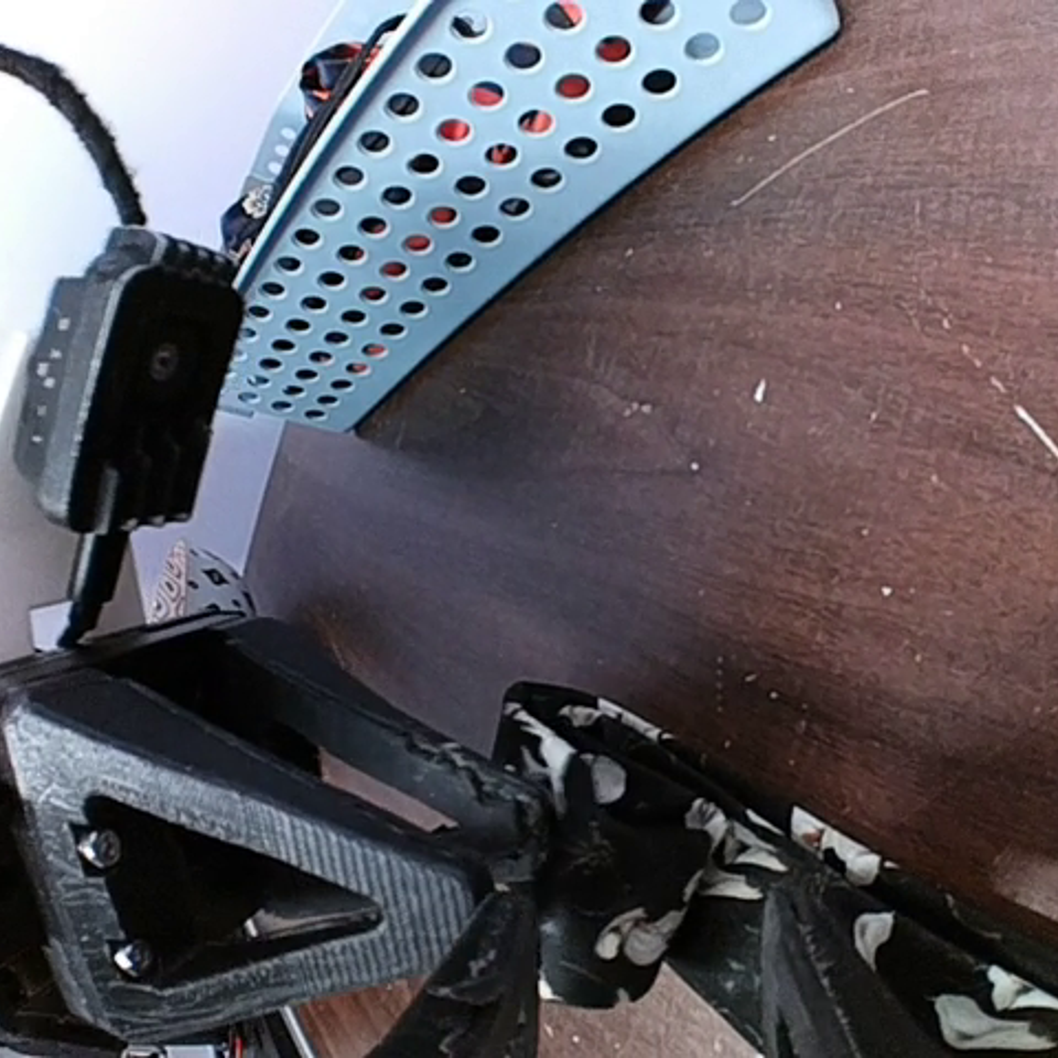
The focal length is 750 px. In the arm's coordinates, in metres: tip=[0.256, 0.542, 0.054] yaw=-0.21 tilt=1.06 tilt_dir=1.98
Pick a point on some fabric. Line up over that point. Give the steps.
Fabric: pixel (673, 849)
Spot straight below the gripper: (805, 896)
Gap right in the picture ≈ -0.012 m
Gap up in the picture ≈ 0.011 m
Picture right, in the arm's axes = (cos(yaw), sin(yaw)) = (cos(-0.21), sin(-0.21)) = (0.978, -0.208)
Picture up, in the arm's axes = (-sin(yaw), cos(yaw)) = (0.208, 0.978)
Move = gap right * picture right + gap up * picture up = -0.012 * (0.978, -0.208) + 0.011 * (0.208, 0.978) = (-0.009, 0.013) m
Target = tip + move = (0.256, 0.542) + (-0.009, 0.013) = (0.247, 0.555) m
Length of the move = sqrt((-0.009)^2 + 0.013^2) = 0.016 m
Lined up already (within 0.02 m)? 0.016 < 0.02, so yes
